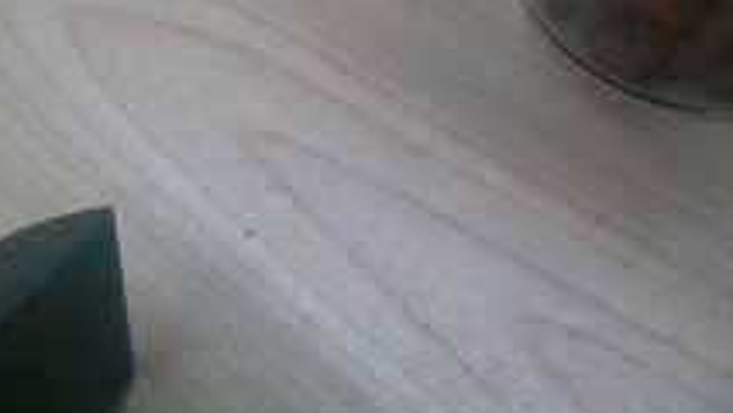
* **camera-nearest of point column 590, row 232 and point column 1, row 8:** point column 590, row 232
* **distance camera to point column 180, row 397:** 9.2 centimeters
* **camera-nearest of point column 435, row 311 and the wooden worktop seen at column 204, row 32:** point column 435, row 311
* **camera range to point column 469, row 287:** 9.5 centimeters
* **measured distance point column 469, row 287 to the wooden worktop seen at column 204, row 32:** 5.7 centimeters
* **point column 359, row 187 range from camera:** 10.2 centimeters
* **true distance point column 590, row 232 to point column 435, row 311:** 2.3 centimeters
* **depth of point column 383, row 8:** 11.6 centimeters
